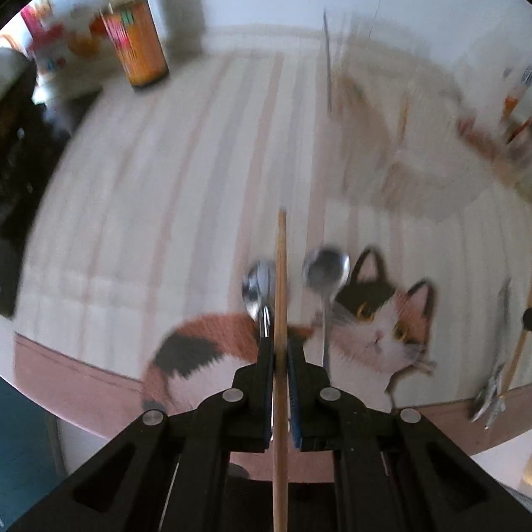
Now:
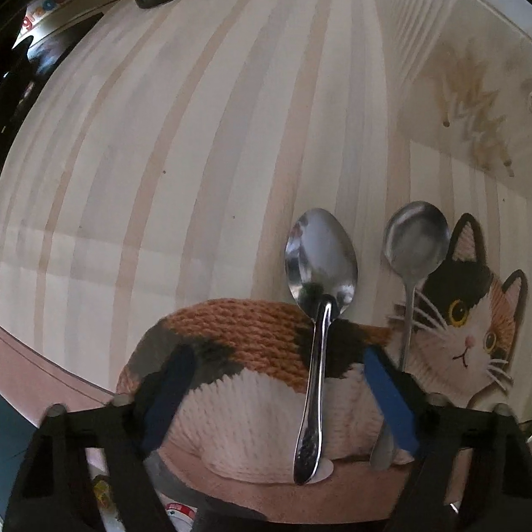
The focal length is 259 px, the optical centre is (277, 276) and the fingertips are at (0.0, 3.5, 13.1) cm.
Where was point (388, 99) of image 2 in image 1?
[312, 173]
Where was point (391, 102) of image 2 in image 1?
[315, 174]
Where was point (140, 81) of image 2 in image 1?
[146, 168]
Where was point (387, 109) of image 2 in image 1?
[311, 181]
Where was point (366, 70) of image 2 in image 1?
[298, 153]
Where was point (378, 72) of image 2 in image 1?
[307, 152]
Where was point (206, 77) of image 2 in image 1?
[192, 169]
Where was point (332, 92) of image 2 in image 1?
[273, 175]
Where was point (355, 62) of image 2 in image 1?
[290, 147]
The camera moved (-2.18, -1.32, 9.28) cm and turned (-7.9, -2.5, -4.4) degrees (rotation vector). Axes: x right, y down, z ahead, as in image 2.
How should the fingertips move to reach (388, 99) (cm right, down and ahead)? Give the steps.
In image 1: (312, 173)
Lens distortion: too large to triangulate
Depth by eye ≈ 13.6 cm
Right of the camera ≈ 7.6 cm
Down from the camera ≈ -12.2 cm
From the fingertips = (right, down, depth) - fingertips = (7.6, -12.2, 13.6) - (0.0, 3.5, 13.1) = (7.6, -15.7, 0.5) cm
Is that point where the fingertips would close? no
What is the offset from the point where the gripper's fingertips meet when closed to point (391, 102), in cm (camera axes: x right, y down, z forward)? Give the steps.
In image 1: (315, 174)
Lens distortion: too large to triangulate
Depth by eye ≈ 13.6 cm
Right of the camera ≈ 7.8 cm
Down from the camera ≈ -12.0 cm
From the fingertips = (right, down, depth) - fingertips = (7.8, -12.0, 13.6) - (0.0, 3.5, 13.1) = (7.8, -15.5, 0.5) cm
Is that point where the fingertips would close? no
